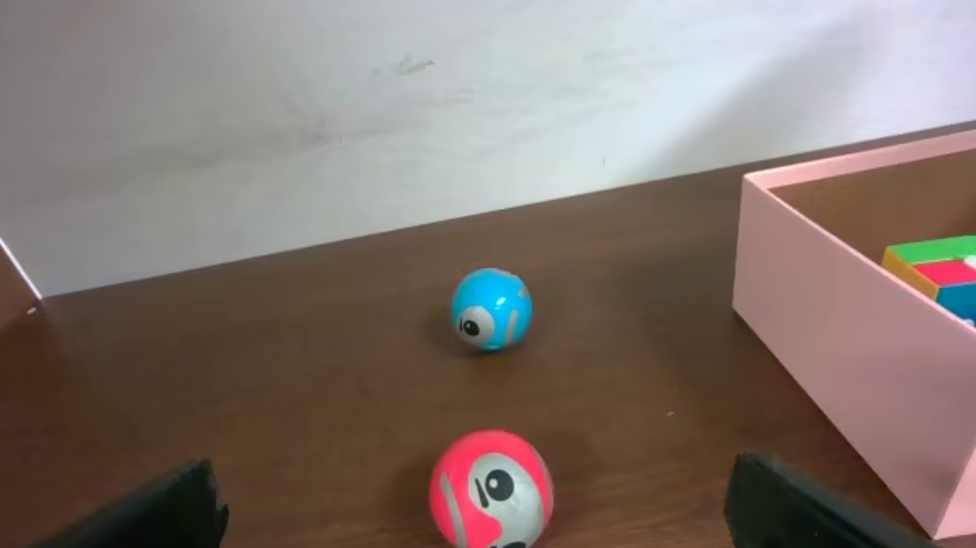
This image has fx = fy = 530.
Suppose a haze effect is added that grows stronger toward the top of the picture; which of the blue ball located at 490,300 or the red-and-grey ball located at 490,496 looks hazier?
the blue ball
If a grayscale depth render shows close things white and distant things black, which would be blacker, the blue ball located at 490,300 or the red-and-grey ball located at 490,496?
the blue ball
